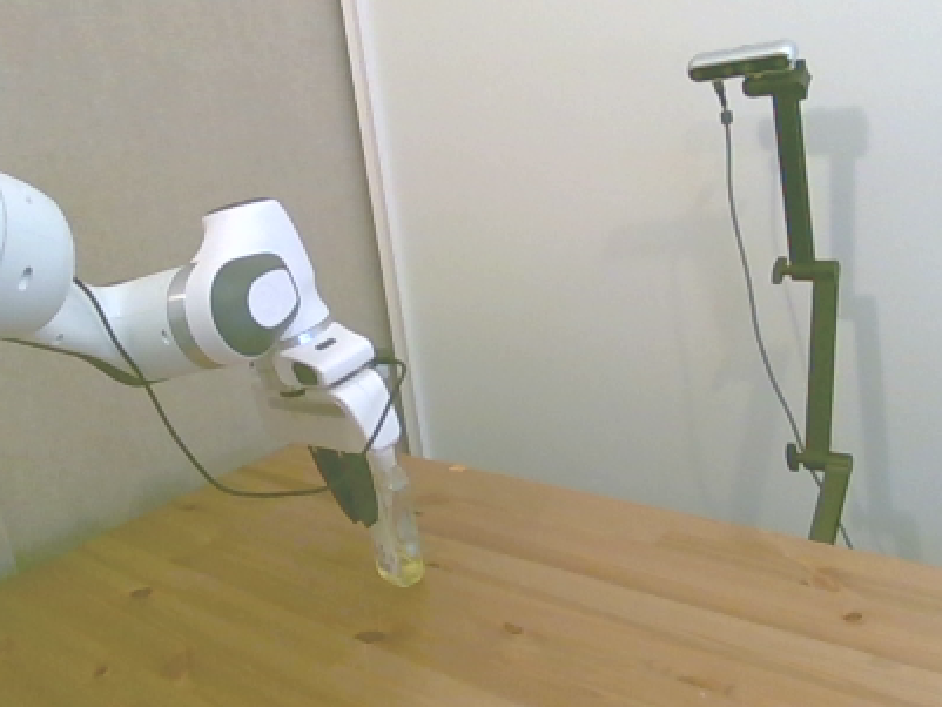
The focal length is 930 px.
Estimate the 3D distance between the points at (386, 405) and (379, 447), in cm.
3.9
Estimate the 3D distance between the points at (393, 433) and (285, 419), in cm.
15.1
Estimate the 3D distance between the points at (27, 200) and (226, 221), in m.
0.250
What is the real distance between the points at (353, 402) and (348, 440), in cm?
5.5
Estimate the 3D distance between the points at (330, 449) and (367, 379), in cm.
13.3
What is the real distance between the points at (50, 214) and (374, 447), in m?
0.363
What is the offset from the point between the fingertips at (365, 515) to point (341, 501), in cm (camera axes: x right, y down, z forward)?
-2.4, -1.5, -0.1
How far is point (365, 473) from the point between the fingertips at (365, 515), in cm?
6.3
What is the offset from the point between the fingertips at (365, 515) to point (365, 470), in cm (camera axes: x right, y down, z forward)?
0.4, -5.2, -3.9
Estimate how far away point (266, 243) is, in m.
0.834
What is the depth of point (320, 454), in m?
0.952
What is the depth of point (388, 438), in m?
0.860
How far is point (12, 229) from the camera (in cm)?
57.0
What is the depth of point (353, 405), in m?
0.840
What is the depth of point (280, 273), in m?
0.813
